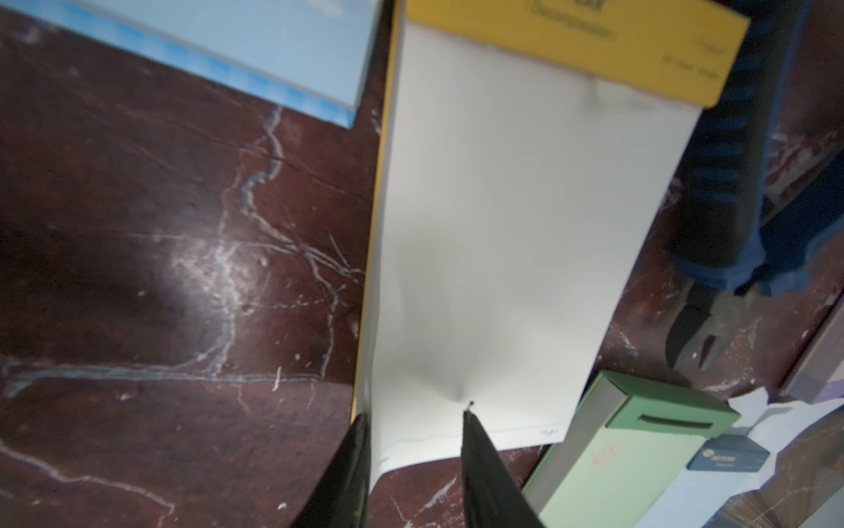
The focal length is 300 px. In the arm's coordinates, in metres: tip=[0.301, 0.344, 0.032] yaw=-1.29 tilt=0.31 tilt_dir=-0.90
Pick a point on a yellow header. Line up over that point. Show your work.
Yellow header: at (663, 46)
Going straight down, the gripper lands at: (406, 396)
Error right in the picture ≈ 0.063 m
Error up in the picture ≈ 0.102 m
Picture right, in the arm's axes = (cos(yaw), sin(yaw)) = (cos(-1.29), sin(-1.29)) = (0.277, -0.961)
Picture up, in the arm's axes = (-sin(yaw), cos(yaw)) = (0.961, 0.277)
Move = error right × picture right + error up × picture up = 0.063 × (0.277, -0.961) + 0.102 × (0.961, 0.277) = (0.115, -0.032) m
New position = tip + move = (0.301, 0.344) + (0.115, -0.032) = (0.416, 0.312) m
Distance to move = √(0.115² + (-0.032)²) = 0.119 m
Lined up before the move (within 0.02 m)? 0.119 ≥ 0.02, so no
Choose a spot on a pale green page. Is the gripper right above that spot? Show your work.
Pale green page: at (628, 464)
Going straight down, the gripper lands at: (406, 396)
Error right in the picture ≈ 0.117 m
Error up in the picture ≈ -0.064 m
Picture right, in the arm's axes = (cos(yaw), sin(yaw)) = (cos(-1.29), sin(-1.29)) = (0.277, -0.961)
Picture up, in the arm's axes = (-sin(yaw), cos(yaw)) = (0.961, 0.277)
Move = error right × picture right + error up × picture up = 0.117 × (0.277, -0.961) + (-0.064) × (0.961, 0.277) = (-0.029, -0.130) m
New position = tip + move = (0.301, 0.344) + (-0.029, -0.130) = (0.272, 0.214) m
Distance to move = √((-0.029)² + (-0.130)²) = 0.133 m
Lined up (within 0.02 m)? 0.133 ≥ 0.02, so no
